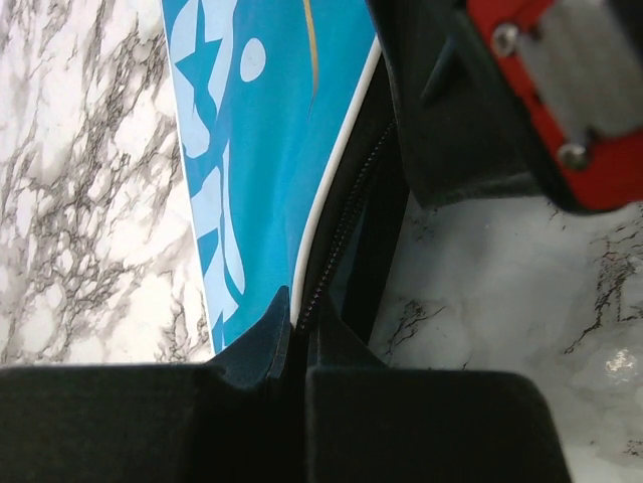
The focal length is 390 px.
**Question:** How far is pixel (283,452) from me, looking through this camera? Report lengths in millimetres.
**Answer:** 72 mm.

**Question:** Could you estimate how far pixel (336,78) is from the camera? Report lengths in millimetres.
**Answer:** 120 mm.

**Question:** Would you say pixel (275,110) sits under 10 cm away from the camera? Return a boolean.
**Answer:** False

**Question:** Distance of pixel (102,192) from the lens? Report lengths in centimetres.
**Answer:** 33.8 cm.

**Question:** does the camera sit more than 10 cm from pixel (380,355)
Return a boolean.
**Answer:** True

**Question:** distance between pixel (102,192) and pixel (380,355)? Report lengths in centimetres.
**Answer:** 27.7 cm.

